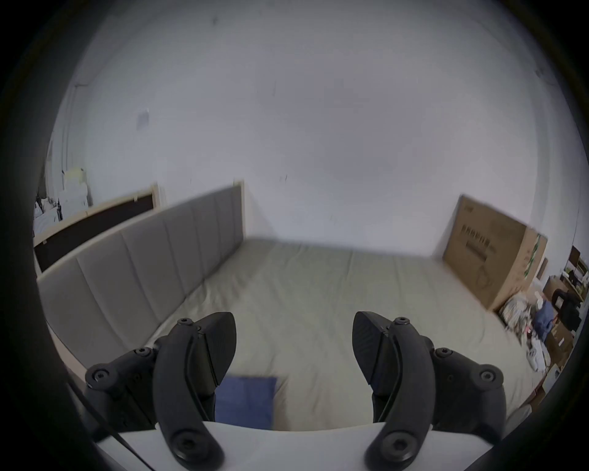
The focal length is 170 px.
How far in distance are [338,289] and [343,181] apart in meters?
0.619

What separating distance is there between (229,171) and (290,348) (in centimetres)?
106.4

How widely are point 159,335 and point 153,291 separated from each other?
158mm

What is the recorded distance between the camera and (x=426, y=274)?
32.69 inches

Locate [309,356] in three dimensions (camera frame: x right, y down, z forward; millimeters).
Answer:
(42, 356, 436)

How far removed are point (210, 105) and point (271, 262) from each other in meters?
1.134

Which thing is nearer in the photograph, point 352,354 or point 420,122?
point 352,354

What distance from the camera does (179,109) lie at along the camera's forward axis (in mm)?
903

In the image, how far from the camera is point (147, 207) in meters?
1.143

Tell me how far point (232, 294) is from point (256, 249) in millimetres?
412

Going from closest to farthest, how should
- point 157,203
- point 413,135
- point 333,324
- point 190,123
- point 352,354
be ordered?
point 352,354 < point 333,324 < point 413,135 < point 190,123 < point 157,203

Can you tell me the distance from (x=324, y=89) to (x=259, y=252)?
1041 millimetres

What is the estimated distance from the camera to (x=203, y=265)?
0.720 m

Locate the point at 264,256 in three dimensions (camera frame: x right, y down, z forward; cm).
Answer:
(-16.8, 11.5, 95.5)

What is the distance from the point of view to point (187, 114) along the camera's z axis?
92.0 cm

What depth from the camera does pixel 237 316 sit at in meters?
0.555

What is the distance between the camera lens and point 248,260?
91.3 centimetres

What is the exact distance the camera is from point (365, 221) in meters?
1.046

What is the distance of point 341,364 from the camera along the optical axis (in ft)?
1.337

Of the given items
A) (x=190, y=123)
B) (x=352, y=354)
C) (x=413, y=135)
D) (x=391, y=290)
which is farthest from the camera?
(x=190, y=123)

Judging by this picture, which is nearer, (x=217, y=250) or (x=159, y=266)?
(x=159, y=266)

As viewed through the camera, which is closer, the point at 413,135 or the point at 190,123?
the point at 413,135

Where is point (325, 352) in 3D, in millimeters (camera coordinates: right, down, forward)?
(94, 353, 446)
